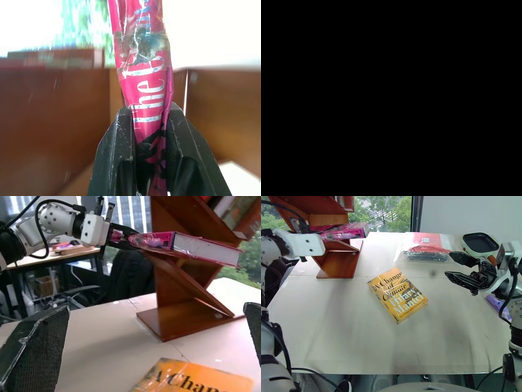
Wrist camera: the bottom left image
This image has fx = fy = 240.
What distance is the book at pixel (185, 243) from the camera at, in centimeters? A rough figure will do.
38 centimeters.
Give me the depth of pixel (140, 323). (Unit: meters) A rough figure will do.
0.60 meters.
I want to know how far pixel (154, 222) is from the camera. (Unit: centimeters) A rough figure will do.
55 centimeters.
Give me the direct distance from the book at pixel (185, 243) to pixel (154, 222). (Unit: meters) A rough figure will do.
0.19 meters.
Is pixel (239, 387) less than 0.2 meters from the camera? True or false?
False.
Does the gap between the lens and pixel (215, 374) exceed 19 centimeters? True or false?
True.
